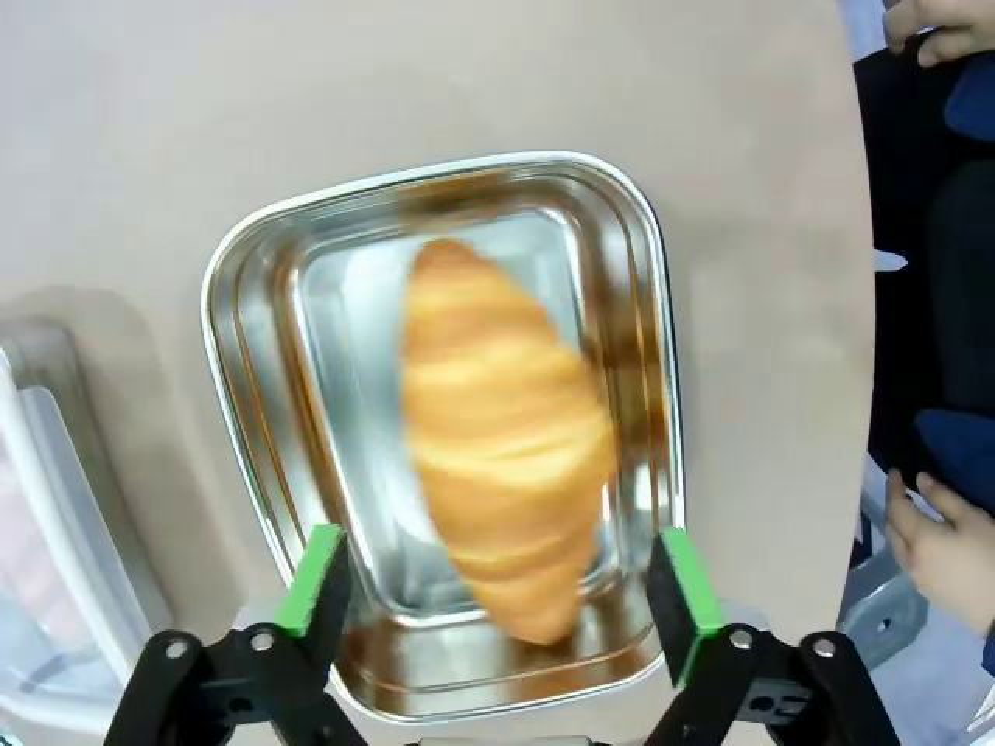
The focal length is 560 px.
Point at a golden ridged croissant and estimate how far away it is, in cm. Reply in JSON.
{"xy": [506, 418], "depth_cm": 16.3}
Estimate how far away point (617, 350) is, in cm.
19.1
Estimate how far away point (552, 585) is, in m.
0.189
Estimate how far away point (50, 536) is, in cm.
14.6
